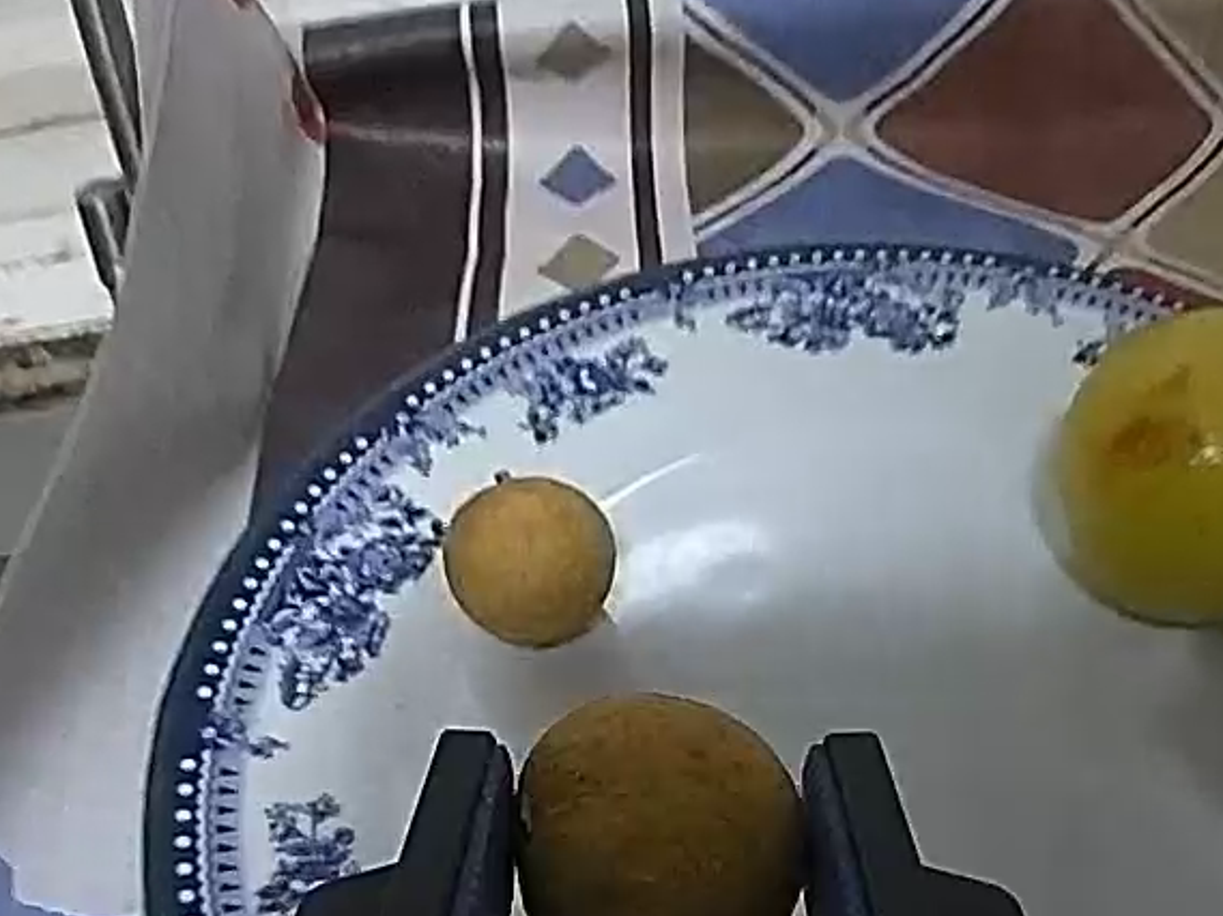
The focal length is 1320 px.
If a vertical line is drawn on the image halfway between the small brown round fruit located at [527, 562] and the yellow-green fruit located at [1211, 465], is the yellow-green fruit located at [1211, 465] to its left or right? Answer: right
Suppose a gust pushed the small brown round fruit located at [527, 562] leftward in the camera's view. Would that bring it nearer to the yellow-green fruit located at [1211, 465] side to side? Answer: no
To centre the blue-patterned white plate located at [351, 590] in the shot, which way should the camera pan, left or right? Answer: left
